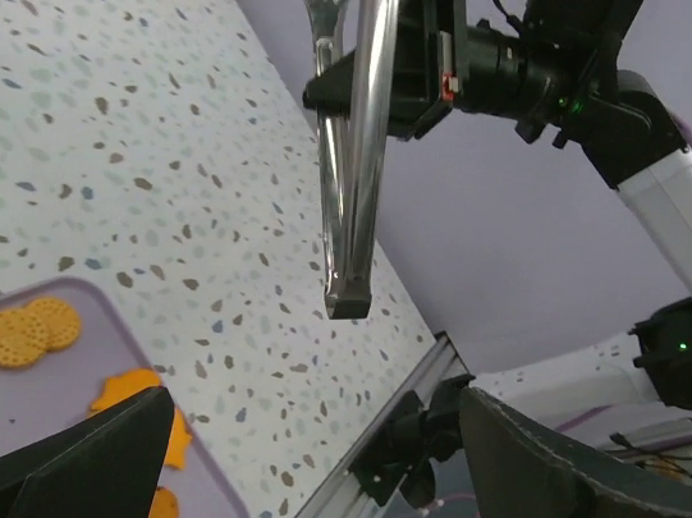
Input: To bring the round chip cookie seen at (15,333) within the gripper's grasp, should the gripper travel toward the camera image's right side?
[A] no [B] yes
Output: [A] no
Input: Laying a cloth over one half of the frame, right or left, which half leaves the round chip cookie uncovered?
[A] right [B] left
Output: [A] right
